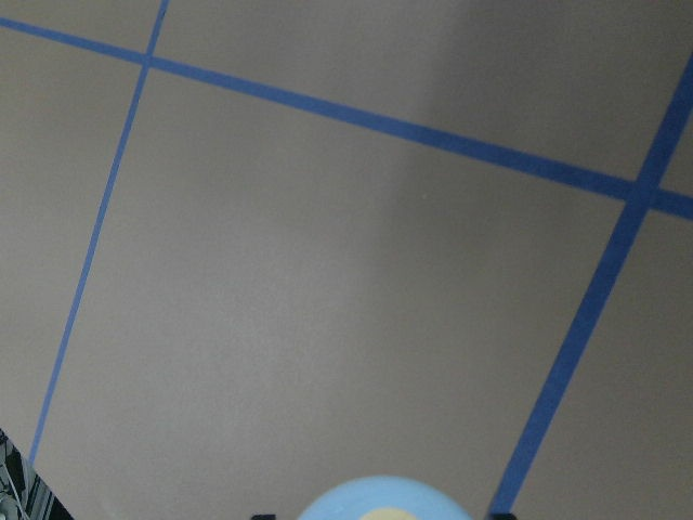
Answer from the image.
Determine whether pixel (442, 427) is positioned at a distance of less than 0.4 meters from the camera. Yes.
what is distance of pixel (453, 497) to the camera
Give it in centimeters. 27.9 centimeters.
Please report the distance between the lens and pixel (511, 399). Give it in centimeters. 26.5 centimeters.
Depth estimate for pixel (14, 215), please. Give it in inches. 21.5 inches.
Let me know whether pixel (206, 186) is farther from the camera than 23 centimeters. Yes.
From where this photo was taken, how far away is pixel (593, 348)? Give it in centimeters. 24.5 centimeters.
